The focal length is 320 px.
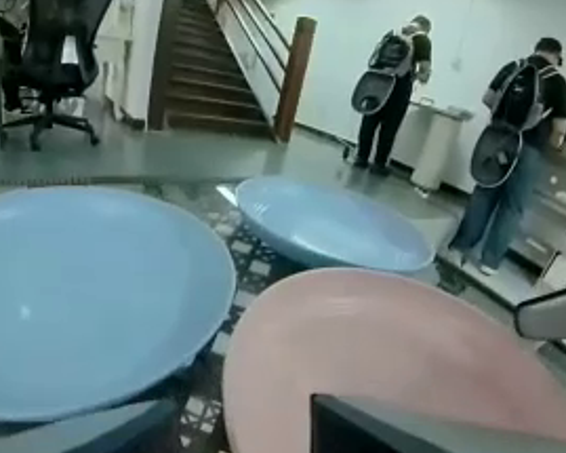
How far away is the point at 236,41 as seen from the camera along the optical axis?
3.746 metres

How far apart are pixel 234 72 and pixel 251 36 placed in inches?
20.97

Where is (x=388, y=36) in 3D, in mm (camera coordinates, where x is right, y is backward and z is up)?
(952, -2621, 1681)

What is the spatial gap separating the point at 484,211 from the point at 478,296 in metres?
2.152

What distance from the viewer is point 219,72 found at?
323.1cm

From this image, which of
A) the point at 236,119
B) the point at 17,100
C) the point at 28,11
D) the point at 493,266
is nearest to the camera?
the point at 28,11

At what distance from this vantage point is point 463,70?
9.282 ft

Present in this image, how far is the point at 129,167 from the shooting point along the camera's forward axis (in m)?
1.628

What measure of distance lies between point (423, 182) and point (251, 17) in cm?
270.6

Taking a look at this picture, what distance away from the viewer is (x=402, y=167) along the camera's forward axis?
3307mm

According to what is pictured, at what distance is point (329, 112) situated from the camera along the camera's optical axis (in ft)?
12.715

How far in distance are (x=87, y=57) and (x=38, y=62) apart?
0.901 feet

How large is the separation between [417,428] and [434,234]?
2326 millimetres

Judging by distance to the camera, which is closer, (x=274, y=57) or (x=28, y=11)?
(x=28, y=11)

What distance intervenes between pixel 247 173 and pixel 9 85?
1557 mm

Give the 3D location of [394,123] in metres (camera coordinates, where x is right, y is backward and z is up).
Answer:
(1.017, -2.831, 0.940)

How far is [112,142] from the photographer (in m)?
1.929

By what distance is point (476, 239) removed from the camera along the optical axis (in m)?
2.231

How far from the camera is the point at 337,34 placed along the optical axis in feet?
11.792

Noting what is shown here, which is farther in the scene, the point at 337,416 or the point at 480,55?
the point at 480,55

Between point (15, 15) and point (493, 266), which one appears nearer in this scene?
point (15, 15)

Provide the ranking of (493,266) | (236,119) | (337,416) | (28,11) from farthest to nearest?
(236,119)
(493,266)
(28,11)
(337,416)

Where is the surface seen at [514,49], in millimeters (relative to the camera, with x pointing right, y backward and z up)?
(2142, -2475, 1639)
